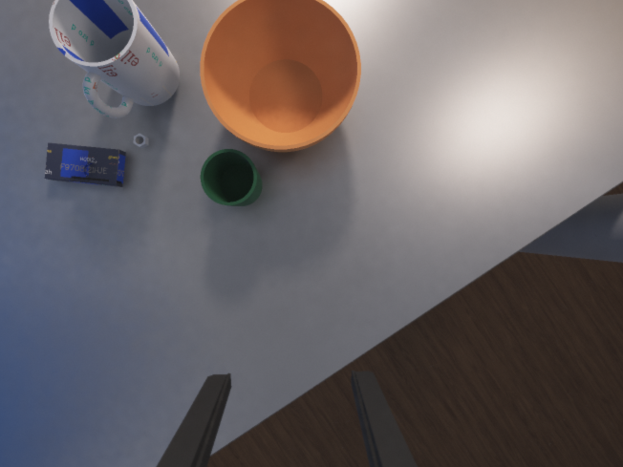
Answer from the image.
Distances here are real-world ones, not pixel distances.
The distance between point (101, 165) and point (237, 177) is 144 mm.
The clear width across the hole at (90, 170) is 15 mm.
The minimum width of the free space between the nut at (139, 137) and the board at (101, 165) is 15 mm.
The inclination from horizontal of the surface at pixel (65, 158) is 0°.
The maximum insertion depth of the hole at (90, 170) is 3 mm.
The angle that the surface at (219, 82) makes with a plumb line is 24°.
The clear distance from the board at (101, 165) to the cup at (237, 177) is 106 mm.
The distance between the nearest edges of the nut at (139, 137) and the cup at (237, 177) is 88 mm.
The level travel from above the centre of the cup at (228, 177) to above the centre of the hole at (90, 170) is 159 mm.
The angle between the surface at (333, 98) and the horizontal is 49°.
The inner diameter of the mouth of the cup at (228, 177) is 47 mm.
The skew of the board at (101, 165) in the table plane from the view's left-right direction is 6°.
